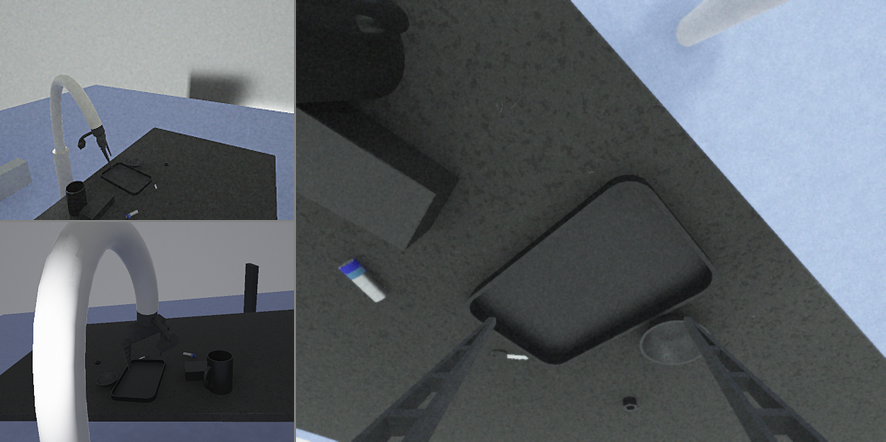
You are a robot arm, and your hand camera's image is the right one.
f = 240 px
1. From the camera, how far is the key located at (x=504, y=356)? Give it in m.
Roughly 0.320 m from the viewpoint.
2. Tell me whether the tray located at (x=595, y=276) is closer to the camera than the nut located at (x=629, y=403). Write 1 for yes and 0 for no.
1
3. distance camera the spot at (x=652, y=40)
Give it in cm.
The camera is 87.5 cm from the spot at (x=652, y=40).
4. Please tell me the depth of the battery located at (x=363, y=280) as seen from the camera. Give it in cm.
Depth: 25.1 cm.
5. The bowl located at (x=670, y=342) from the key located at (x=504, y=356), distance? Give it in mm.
211 mm
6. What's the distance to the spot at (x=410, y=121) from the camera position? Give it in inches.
That's 7.3 in.
